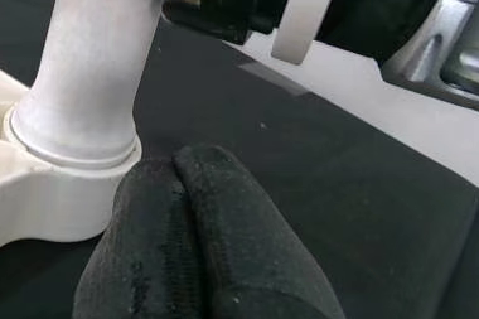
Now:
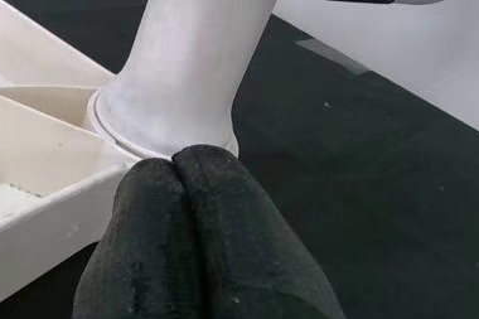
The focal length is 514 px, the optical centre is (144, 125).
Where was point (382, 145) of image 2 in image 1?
[311, 162]
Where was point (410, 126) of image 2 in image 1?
[342, 144]
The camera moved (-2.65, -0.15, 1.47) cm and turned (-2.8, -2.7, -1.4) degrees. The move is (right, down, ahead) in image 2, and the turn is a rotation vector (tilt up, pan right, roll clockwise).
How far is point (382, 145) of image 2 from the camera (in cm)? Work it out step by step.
In image 1: (311, 162)
Lens distortion: small
Without the rotation = (311, 162) rotated by (2.8, 2.7, 1.4) degrees = (337, 142)
Disparity in x = 337 - 382 = -45 px
Pixels from centre = 337 - 144 = 193 px
Depth = (focal length × move right - pixels from centre × move ahead) / disparity = (514 × (-2.65) - 193 × 1.47) / (-45) = (-1362.1 - 283.71) / (-45) = -1645.81 / (-45) = 36.6 cm
